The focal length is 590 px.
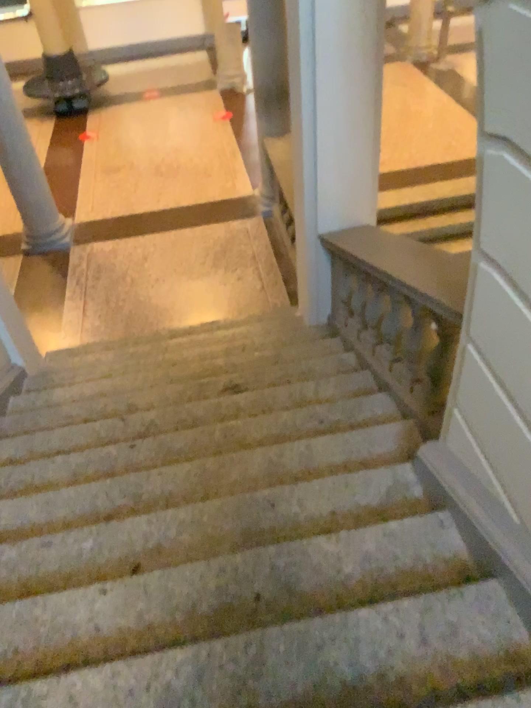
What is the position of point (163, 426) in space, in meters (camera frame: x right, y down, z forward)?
(-0.57, 0.45, 3.32)

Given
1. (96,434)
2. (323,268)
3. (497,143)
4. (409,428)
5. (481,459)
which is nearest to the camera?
(497,143)

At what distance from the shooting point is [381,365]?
352 cm

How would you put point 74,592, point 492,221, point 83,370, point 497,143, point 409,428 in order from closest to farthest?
point 497,143, point 492,221, point 74,592, point 409,428, point 83,370

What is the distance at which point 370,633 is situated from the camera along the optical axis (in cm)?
166

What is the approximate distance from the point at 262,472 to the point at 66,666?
114cm

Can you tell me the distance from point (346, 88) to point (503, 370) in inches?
93.9

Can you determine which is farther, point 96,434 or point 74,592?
point 96,434

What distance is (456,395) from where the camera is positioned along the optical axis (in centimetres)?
194

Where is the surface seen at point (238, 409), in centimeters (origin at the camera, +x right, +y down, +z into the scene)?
(-15, 36, 340)

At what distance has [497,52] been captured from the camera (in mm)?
1346

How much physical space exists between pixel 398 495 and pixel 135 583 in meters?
1.04

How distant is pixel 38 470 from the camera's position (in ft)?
9.89

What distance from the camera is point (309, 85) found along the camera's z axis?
3301 mm

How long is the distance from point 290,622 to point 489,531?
67cm

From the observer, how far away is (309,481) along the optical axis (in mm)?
2527

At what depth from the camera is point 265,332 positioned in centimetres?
479

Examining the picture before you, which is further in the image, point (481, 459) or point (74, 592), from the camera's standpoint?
point (74, 592)

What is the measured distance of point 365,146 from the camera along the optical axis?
3.61 metres

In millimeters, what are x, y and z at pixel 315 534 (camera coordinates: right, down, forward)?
(190, 696, 2178)

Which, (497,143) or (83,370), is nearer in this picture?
(497,143)

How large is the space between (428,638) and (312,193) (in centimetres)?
278

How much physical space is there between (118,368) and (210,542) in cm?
248
